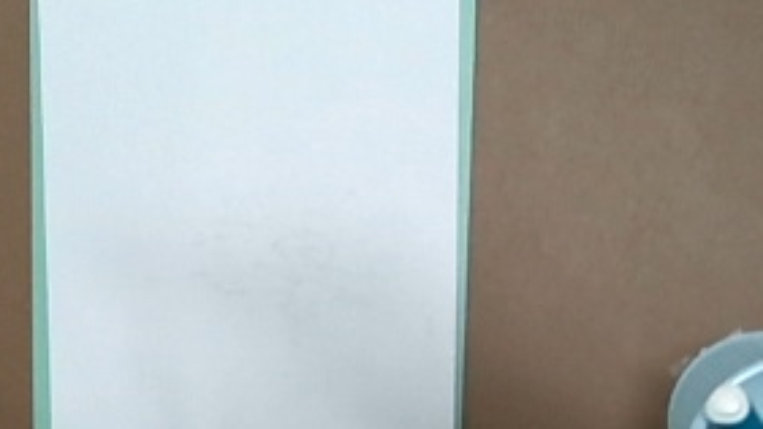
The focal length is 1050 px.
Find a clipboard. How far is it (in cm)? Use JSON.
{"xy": [256, 50], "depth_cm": 50.5}
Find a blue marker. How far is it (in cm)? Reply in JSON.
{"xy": [726, 408], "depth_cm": 37.0}
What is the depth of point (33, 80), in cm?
52.9
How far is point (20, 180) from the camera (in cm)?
53.7
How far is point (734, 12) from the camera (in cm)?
46.4
